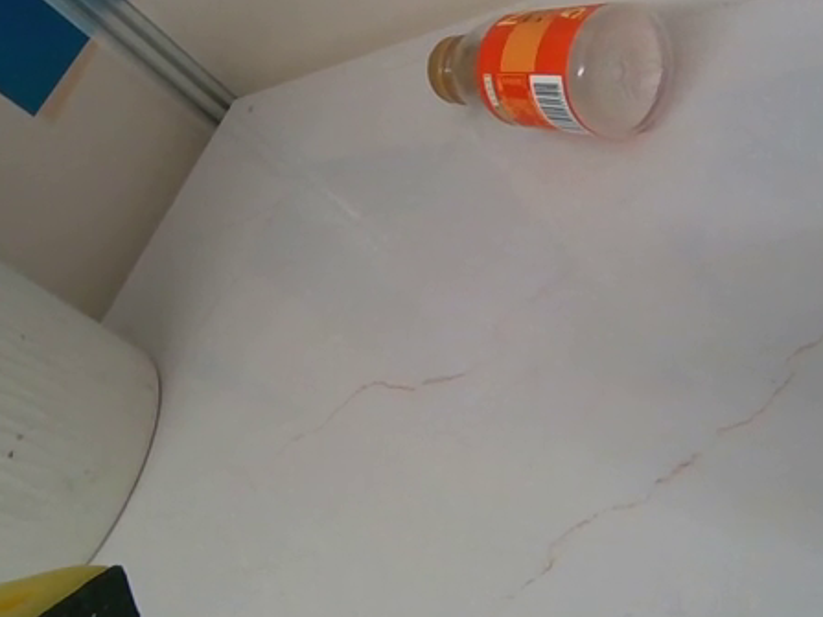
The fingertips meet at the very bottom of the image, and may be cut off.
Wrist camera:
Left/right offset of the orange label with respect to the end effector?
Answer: 18 mm right.
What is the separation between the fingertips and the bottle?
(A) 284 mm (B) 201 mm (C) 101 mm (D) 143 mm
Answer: A
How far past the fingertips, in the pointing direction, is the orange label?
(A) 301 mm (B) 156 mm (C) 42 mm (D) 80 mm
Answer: A
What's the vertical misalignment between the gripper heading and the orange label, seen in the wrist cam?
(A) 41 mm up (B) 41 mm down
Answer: A
